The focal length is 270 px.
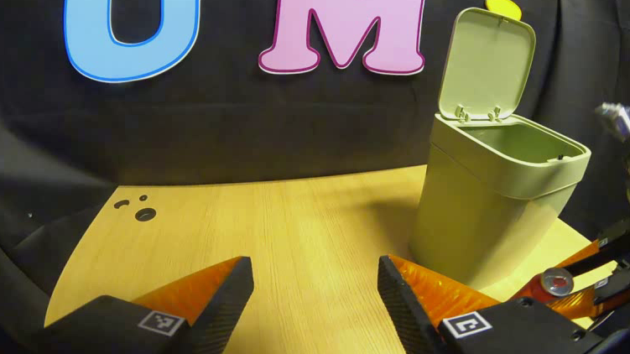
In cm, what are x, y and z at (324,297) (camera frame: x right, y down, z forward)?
(1.4, 21.7, 38.6)

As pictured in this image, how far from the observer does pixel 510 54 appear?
31.2 centimetres

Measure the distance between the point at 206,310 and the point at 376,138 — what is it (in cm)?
58.6

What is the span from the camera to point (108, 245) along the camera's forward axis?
1.370 ft

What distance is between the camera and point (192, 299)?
0.098 meters

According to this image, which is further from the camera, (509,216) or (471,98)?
(471,98)

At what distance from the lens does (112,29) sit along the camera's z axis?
30.1 cm

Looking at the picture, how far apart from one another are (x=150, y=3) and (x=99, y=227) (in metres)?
0.534

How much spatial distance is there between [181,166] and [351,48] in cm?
47.2

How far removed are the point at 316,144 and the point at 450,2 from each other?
494 mm

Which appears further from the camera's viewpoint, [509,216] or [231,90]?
[231,90]

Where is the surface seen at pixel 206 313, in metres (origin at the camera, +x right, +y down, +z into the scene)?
(-0.042, 0.064, 0.089)

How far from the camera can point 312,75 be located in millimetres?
482

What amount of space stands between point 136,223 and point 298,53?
52.9 cm

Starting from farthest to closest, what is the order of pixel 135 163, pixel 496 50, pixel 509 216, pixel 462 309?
pixel 135 163 > pixel 496 50 > pixel 509 216 > pixel 462 309

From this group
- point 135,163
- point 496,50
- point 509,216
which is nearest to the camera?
point 509,216

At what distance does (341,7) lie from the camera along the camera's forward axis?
39.8 cm

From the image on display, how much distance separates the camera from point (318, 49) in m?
0.449

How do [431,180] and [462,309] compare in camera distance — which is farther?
[431,180]

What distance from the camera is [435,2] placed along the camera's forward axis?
419 mm

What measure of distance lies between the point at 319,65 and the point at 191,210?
1.455ft

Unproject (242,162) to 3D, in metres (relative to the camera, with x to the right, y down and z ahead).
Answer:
(-0.163, -0.035, 0.591)

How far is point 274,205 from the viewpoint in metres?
0.593
